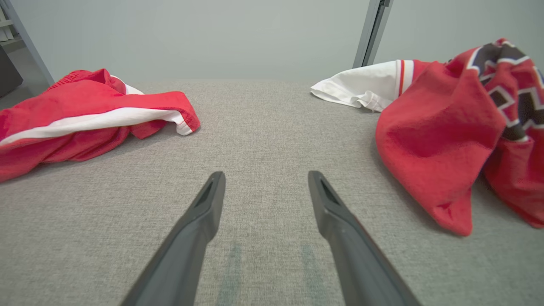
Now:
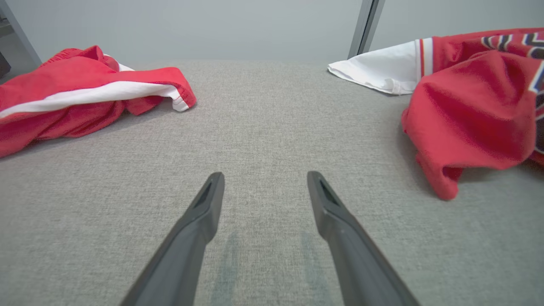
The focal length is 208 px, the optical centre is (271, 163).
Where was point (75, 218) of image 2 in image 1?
[76, 247]
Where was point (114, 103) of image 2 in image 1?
[119, 128]
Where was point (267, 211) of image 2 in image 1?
[267, 244]
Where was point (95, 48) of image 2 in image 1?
[102, 71]
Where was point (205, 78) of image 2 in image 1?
[209, 100]
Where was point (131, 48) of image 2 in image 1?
[139, 65]
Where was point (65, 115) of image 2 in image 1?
[70, 140]
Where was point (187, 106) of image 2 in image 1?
[190, 130]
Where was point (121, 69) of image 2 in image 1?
[128, 91]
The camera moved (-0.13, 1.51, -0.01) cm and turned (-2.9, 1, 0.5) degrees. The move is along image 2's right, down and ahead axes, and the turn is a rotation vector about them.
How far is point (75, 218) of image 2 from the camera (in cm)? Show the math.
Same point in image 1: (76, 247)
Lens distortion: too large to triangulate
Depth by eye ≈ 14.0 cm
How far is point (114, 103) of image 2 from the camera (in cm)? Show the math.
Same point in image 1: (119, 128)
Lens distortion: small
Without the rotation = (119, 128) rotated by (2.9, -1, -0.5) degrees = (111, 118)
Disparity in y = 118 - 103 = 15 px
Pixels from centre = 118 - 163 = -45 px
Depth = (focal length · move down - pixels from centre · move ahead) / disparity = (208 · 1.51 - (-45) · (-0.01)) / 15 = (314.08 - 0.45) / 15 = 313.63 / 15 = 20.9 cm
